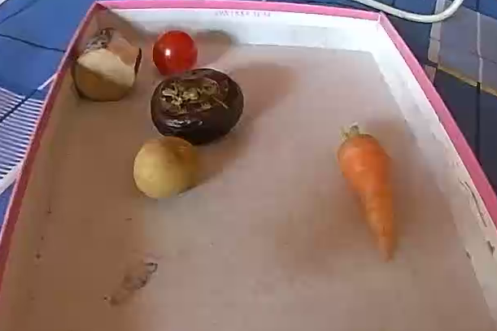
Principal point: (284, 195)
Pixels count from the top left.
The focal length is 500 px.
What would the coordinates of the carrot be in the camera's reference frame (x right, y down, z forward), in mm?
[36, -12, 209]
